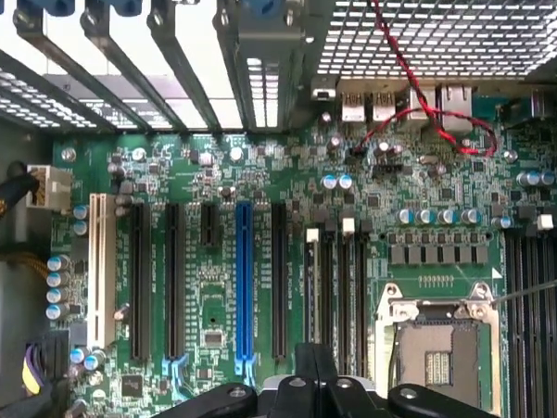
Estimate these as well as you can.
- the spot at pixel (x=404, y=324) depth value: 21.5 cm
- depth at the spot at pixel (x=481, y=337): 21.7 cm
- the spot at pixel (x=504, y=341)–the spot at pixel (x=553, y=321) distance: 3.2 cm
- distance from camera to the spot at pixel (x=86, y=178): 22.0 cm
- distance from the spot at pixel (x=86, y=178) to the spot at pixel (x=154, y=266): 6.7 cm
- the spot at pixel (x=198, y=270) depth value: 21.8 cm
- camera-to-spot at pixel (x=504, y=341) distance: 21.7 cm
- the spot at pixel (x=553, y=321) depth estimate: 21.6 cm
